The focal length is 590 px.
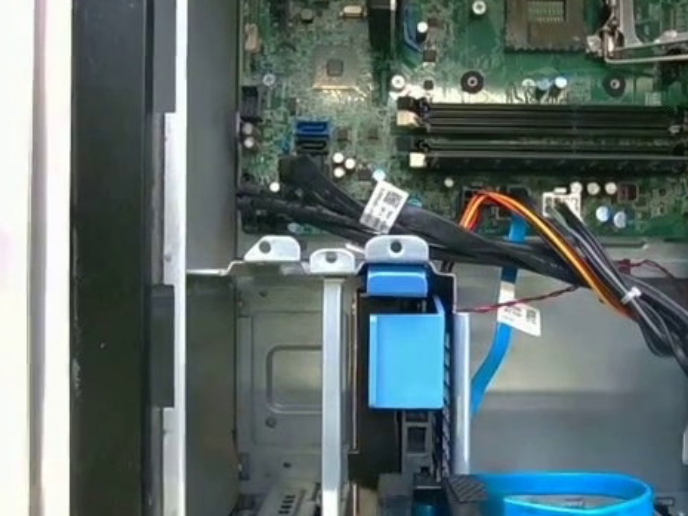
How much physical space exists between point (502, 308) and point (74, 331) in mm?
167

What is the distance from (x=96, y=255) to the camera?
5.91 inches

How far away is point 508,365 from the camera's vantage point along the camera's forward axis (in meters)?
0.314

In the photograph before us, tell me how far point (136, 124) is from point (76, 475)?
0.290ft

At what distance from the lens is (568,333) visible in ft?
1.031

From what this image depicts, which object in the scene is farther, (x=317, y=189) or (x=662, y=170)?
(x=662, y=170)

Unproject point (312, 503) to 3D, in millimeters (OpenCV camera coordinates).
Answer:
(-15, 121, 286)

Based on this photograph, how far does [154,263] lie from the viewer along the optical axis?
15.4 centimetres

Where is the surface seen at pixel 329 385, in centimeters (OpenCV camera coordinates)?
(-0.4, 3.6, 16.5)

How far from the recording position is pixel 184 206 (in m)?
0.157

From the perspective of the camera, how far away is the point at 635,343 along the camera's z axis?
0.312 metres

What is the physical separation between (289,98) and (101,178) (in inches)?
6.70

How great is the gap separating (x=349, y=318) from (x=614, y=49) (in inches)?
8.80

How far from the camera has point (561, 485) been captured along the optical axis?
0.184m

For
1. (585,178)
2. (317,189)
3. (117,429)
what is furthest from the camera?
(585,178)

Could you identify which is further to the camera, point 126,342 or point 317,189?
point 317,189

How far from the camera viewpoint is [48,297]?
0.331 m
